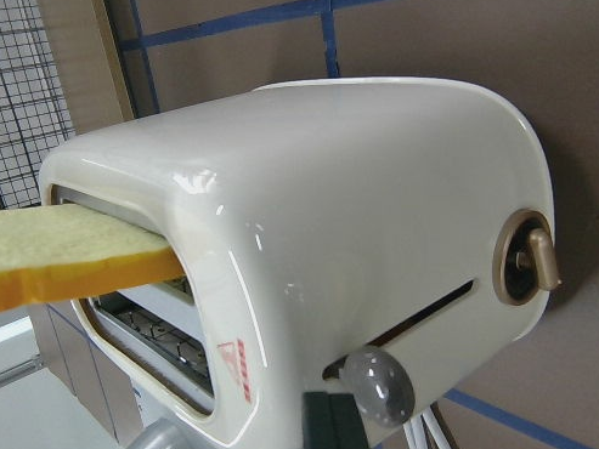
Along the viewing direction, how far away is pixel (x=220, y=30)?
a. 0.407 metres
b. 0.240 metres
c. 0.142 metres
d. 0.084 metres
a. 0.407 metres
Along the viewing direction, how far away is pixel (x=504, y=250)?
a. 0.124 metres
b. 0.655 metres
c. 0.216 metres
d. 0.376 metres
c. 0.216 metres
Along the viewing direction, how far away is pixel (x=192, y=205)?
a. 0.177 metres
b. 0.342 metres
c. 0.659 metres
d. 1.272 metres
a. 0.177 metres
